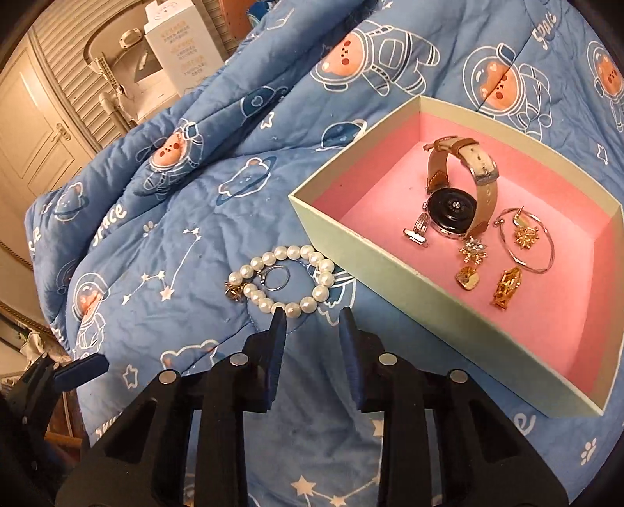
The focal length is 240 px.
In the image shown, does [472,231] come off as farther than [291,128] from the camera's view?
No

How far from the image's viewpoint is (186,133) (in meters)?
0.200

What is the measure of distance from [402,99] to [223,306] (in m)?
0.224

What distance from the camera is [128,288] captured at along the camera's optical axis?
17.6 centimetres

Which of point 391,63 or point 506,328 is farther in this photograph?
point 391,63

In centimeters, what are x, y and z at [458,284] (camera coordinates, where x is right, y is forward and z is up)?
(8.5, 12.0, -1.9)

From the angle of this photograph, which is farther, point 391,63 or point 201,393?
point 391,63

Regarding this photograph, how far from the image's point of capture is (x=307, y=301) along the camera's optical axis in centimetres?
13.7

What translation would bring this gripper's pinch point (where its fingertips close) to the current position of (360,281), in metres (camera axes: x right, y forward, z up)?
(0.027, 0.007, 0.019)

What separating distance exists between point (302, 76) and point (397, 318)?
0.813ft

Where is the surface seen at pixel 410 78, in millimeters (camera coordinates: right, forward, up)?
(85, 154, 149)

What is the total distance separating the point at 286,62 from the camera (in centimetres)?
18.4

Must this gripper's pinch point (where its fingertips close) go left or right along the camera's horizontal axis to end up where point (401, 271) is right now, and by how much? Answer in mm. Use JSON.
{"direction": "right", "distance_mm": 34}

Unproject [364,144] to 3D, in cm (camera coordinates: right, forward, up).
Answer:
(3.4, 14.1, 6.9)

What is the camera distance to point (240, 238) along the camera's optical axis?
0.181 meters

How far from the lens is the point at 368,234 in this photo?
155 mm

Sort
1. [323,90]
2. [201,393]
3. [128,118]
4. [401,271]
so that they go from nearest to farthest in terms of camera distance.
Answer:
[201,393], [401,271], [323,90], [128,118]

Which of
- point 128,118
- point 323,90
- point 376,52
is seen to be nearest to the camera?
point 376,52

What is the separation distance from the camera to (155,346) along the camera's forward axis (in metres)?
0.143

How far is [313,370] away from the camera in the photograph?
11.9cm

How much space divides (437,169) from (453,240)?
0.162ft

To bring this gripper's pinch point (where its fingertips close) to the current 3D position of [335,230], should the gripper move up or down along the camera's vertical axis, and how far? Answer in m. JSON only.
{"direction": "up", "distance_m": 0.046}

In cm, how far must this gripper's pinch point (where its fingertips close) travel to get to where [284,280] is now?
3.8

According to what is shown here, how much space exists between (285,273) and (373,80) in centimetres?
17.7

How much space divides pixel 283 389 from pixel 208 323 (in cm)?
7.0

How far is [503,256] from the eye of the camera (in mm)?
118

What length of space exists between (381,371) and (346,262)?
7.0cm
